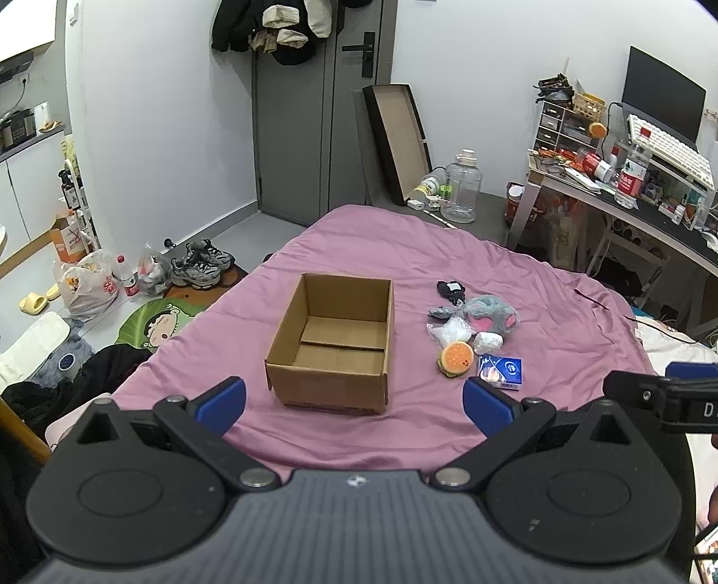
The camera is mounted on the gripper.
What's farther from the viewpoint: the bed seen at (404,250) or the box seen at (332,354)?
The bed

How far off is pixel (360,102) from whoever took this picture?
880 mm

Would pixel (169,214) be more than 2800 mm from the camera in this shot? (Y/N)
N

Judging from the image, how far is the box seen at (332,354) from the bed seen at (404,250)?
346 mm

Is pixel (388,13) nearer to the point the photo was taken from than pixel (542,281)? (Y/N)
N

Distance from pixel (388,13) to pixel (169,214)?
1297 mm

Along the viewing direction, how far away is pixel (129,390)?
438 mm

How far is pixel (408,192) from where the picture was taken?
1077 mm

